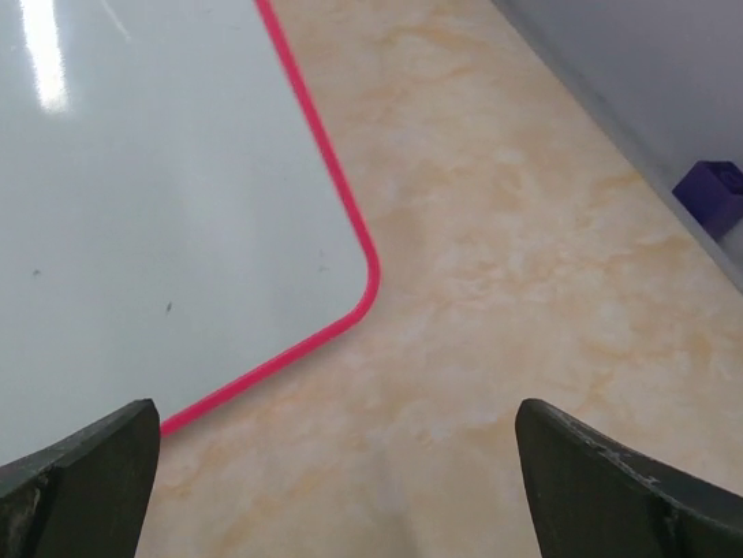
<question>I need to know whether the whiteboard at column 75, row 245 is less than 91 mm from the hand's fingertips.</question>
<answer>No.</answer>
